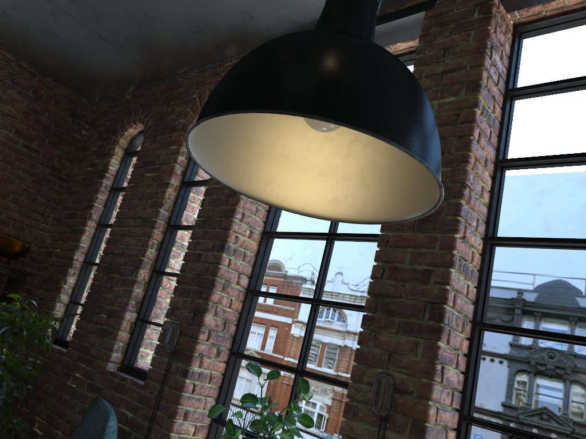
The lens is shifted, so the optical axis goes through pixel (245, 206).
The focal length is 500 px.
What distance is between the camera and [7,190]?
163 inches

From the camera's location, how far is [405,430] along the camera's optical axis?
1677 millimetres

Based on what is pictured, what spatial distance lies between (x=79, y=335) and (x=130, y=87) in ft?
6.73

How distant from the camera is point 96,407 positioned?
8.25 feet

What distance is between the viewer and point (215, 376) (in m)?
2.61

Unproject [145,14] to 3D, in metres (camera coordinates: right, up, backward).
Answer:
(-0.63, 1.21, -3.17)

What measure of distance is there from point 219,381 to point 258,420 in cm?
42

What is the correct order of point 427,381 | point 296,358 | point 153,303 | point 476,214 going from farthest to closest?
1. point 153,303
2. point 296,358
3. point 476,214
4. point 427,381

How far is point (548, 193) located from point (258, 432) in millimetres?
1567

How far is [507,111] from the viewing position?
2.17 m

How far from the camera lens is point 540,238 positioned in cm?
187

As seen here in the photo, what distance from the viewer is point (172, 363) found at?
258cm

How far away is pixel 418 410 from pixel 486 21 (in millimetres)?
1570

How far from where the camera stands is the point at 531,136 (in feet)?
6.82

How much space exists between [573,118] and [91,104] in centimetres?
386

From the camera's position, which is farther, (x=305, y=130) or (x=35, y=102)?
(x=35, y=102)

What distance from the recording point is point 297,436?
2.06 meters

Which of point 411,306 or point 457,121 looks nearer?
point 411,306

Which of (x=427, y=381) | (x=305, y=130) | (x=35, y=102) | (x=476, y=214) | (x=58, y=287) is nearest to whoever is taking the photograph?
(x=305, y=130)

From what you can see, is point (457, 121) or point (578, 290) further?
point (457, 121)

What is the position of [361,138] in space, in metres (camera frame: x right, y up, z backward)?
(0.29, 0.17, -1.25)

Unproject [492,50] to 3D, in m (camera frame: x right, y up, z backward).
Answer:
(1.03, 0.65, -2.10)

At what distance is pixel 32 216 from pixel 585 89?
392 centimetres
